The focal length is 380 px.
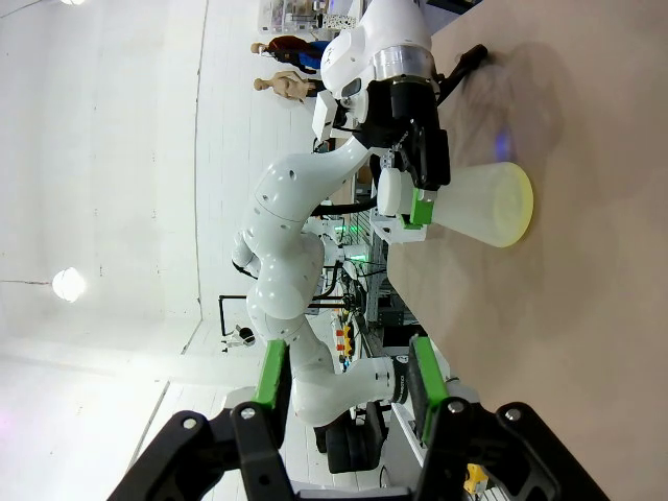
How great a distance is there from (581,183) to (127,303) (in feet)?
15.180

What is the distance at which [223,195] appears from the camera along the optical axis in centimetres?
393.7

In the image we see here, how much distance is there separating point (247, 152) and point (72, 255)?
245.4 centimetres

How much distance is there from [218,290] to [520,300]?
13.455 ft

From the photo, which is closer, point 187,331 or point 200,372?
point 200,372

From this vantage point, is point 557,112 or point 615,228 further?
point 557,112

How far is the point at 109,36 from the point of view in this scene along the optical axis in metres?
3.143

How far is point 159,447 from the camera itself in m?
0.083

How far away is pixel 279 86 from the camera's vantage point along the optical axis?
360.5 centimetres

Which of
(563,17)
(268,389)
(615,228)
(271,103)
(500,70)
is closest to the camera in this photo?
(268,389)

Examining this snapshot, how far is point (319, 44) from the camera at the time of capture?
3.380 meters

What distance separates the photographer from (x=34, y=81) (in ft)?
10.000

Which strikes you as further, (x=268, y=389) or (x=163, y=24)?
(x=163, y=24)

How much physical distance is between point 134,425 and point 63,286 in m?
2.458

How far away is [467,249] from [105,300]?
4.532 meters

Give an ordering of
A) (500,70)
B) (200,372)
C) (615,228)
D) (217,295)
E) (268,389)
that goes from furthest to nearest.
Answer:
(217,295) > (200,372) > (500,70) > (615,228) > (268,389)

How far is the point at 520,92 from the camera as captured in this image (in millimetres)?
398

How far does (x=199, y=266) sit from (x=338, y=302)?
2.236 meters

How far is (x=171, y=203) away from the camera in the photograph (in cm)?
384.3

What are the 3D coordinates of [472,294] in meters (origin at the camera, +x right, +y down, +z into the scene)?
(0.205, 0.058, 0.542)

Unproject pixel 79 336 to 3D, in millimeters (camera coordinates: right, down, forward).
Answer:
(-2792, 877, 3392)

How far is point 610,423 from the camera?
0.245 meters

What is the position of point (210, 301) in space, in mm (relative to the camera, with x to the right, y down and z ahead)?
(-1454, 520, 4187)
